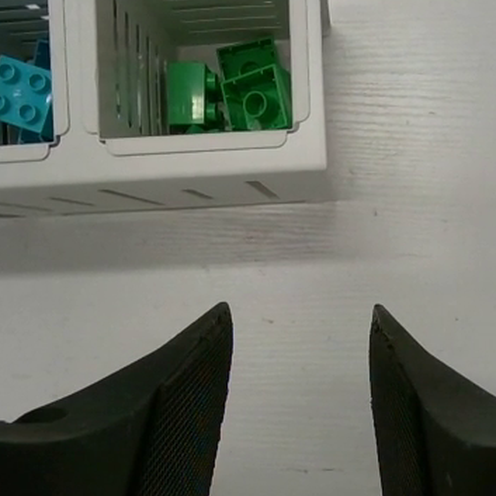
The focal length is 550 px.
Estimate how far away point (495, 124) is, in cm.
32.6
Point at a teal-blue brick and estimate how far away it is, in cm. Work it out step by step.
Position in the image: (20, 94)
Edges: (15, 126), (34, 65)
Size in pixels = sqrt((34 - 15)**2 + (126 - 65)**2) = 64 px
True size ~ 3.2 cm
Depth = focal length * true size / size in pixels = 550 * 3.2 / 64 = 27.5 cm
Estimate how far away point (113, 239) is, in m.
0.34
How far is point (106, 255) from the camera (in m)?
0.34
